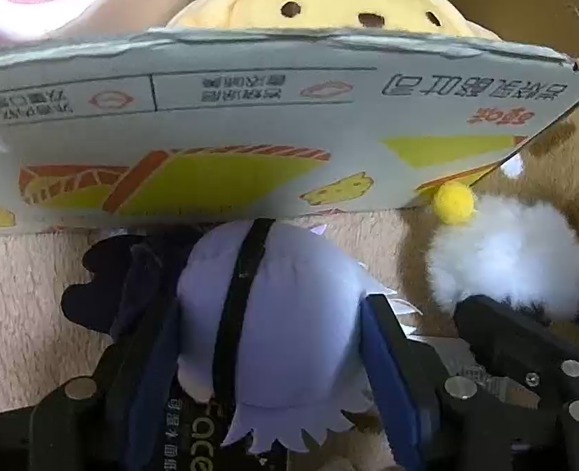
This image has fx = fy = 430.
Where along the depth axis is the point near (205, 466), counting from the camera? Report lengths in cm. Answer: approximately 12.3 cm
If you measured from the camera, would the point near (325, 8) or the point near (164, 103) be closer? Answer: the point near (164, 103)
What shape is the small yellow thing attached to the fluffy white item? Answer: It is round, like a little ball.
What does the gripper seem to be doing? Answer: It seems to be picking up or placing a soft lilac item next to a box.
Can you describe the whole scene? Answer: A pale box with printed lettering and yellow and orange markings stretches across the upper part of the view, with soft yellow and pinkish things behind it. Below it, dark gripper fingers are around a rounded lilac item with a black band, and a fluffy white item with a yellow ball lies to the right. Some dark items and a printed black item are also on the light brown surface.
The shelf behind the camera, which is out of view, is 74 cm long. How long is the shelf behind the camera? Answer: 74 cm
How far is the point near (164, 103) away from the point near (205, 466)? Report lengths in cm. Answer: approximately 11.0 cm
